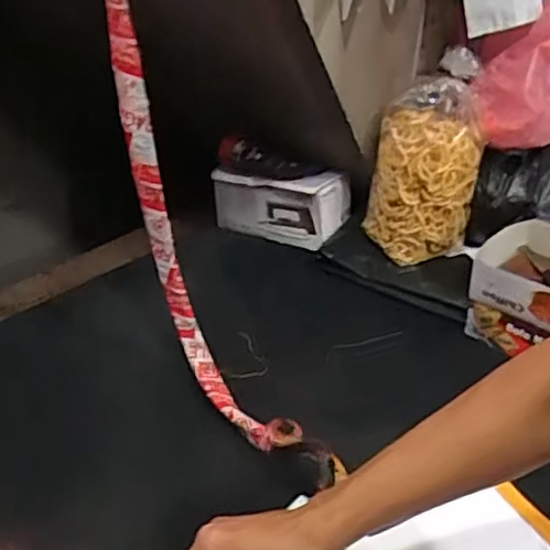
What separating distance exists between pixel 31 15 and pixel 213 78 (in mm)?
368

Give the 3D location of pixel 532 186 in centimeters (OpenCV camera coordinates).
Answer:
(43.1, -14.6, 111.8)

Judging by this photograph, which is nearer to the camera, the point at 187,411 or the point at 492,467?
the point at 492,467

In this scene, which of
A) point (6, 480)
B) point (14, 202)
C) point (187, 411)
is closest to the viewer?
point (6, 480)

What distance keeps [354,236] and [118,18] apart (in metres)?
0.637

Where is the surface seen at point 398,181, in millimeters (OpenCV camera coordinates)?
(207, -155, 1131)

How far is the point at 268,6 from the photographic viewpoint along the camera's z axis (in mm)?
1158

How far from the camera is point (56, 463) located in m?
0.789

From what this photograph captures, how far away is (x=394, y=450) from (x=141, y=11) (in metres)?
0.755

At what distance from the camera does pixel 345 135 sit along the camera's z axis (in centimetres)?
118.1

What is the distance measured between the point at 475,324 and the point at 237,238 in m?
0.467

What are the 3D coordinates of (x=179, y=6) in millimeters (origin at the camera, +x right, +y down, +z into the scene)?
(-138, -390, 1030)

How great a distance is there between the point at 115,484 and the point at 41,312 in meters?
0.335

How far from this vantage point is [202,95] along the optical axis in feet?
4.208

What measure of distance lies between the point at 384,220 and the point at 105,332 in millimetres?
506

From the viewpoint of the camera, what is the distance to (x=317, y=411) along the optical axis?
2.986 feet

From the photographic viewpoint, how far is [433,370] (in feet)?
3.218

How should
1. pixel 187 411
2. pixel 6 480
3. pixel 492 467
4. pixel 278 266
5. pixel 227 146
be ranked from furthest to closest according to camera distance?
pixel 227 146
pixel 278 266
pixel 187 411
pixel 6 480
pixel 492 467

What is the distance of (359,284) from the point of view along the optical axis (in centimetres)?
111.0

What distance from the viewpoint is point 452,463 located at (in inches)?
19.90

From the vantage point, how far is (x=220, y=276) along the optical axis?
3.461ft

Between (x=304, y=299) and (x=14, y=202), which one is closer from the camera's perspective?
(x=304, y=299)

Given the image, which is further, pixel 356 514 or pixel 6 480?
pixel 6 480
